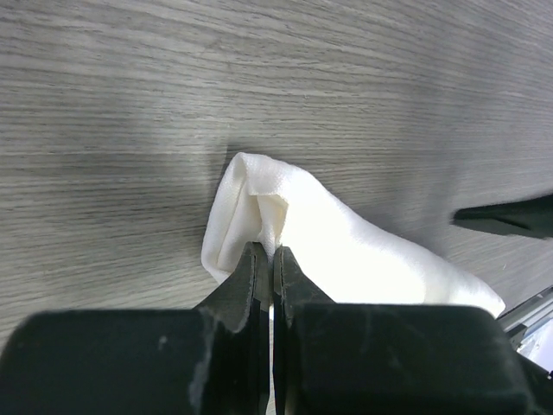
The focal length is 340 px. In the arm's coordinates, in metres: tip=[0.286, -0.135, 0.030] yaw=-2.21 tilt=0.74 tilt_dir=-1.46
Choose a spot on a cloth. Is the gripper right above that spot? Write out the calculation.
Cloth: pixel (271, 203)
Spot straight below the gripper: (247, 234)
Gap right in the picture ≈ 0.002 m
Gap up in the picture ≈ 0.021 m
Picture right, in the arm's axes = (cos(yaw), sin(yaw)) = (cos(-2.21), sin(-2.21)) = (-0.597, -0.803)
Picture up, in the arm's axes = (-sin(yaw), cos(yaw)) = (0.803, -0.597)
Move = gap right * picture right + gap up * picture up = 0.002 * (-0.597, -0.803) + 0.021 * (0.803, -0.597) = (0.016, -0.014) m
Goal = tip + move = (0.286, -0.135) + (0.016, -0.014) = (0.302, -0.149) m
Length of the move = sqrt(0.016^2 + (-0.014)^2) = 0.021 m
Lined up (within 0.02 m)? 0.021 >= 0.02, so no
